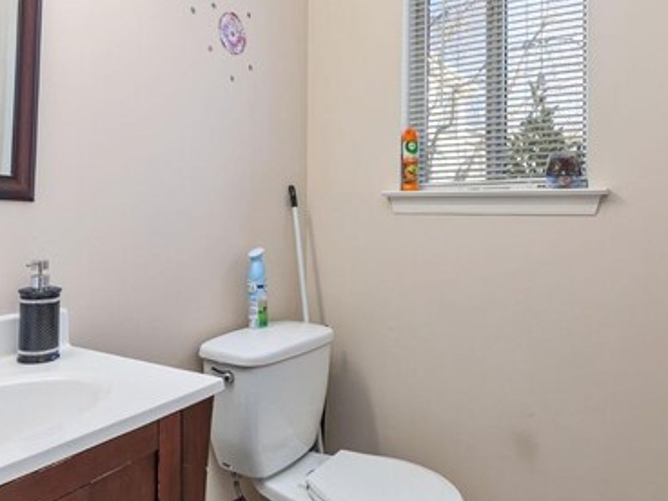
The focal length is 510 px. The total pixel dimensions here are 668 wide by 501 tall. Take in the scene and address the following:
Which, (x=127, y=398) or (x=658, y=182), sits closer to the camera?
(x=127, y=398)

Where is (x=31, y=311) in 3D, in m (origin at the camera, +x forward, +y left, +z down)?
(0.98, 0.58, 0.11)

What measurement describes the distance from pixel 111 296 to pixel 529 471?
1.29m

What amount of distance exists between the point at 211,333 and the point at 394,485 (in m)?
0.65

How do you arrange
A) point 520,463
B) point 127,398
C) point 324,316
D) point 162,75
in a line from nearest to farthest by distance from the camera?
1. point 127,398
2. point 162,75
3. point 520,463
4. point 324,316

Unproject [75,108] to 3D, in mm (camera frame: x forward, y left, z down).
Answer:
(1146, 594, -329)

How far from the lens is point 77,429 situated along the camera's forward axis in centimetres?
68

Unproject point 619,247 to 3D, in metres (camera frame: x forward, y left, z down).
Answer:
(1.43, -0.78, -0.01)

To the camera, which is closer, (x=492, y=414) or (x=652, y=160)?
(x=652, y=160)

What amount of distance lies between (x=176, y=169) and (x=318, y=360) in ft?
2.30

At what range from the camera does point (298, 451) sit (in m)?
1.55

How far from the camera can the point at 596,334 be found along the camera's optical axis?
4.84ft

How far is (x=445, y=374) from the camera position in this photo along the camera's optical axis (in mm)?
1700

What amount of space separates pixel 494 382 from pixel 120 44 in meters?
1.43

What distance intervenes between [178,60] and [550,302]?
4.16ft

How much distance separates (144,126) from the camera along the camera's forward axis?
4.26 ft

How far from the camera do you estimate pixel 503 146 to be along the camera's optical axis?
1641 mm

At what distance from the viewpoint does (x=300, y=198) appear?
190 centimetres

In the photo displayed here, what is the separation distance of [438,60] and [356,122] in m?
0.35

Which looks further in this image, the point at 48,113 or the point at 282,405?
the point at 282,405

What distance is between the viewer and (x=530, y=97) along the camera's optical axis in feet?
5.21

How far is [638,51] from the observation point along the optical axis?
4.51 ft

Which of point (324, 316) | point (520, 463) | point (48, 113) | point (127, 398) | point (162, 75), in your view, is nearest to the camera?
point (127, 398)
